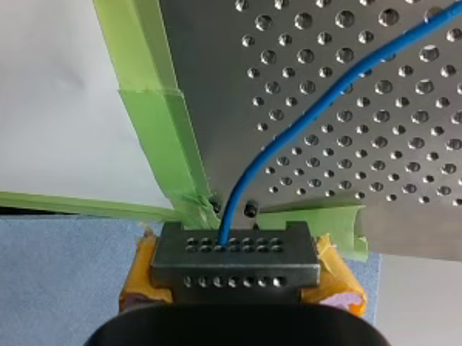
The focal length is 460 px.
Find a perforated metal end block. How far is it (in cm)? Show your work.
Location: (257, 271)
Opposite edges: (152, 262), (317, 262)
Apparent size = 317 - 152 = 165 px
True size ≈ 4.0 cm
Depth = focal length * true size / apparent size = 460 * 4.0 / 165 = 11.2 cm
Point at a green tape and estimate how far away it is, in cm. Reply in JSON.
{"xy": [331, 220], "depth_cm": 34.7}
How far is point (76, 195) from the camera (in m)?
0.428
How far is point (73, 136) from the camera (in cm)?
35.8
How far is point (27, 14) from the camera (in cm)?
28.0
